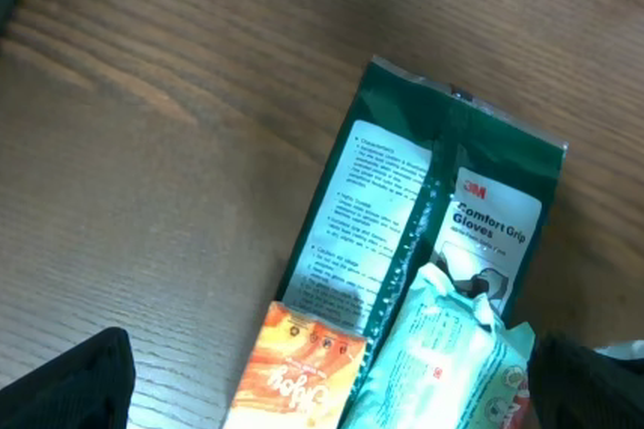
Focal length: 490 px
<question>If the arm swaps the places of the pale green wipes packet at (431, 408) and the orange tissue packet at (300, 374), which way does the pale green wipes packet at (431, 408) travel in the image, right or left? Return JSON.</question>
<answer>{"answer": "left"}</answer>
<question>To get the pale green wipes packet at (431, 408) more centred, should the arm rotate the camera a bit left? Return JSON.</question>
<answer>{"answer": "no"}</answer>
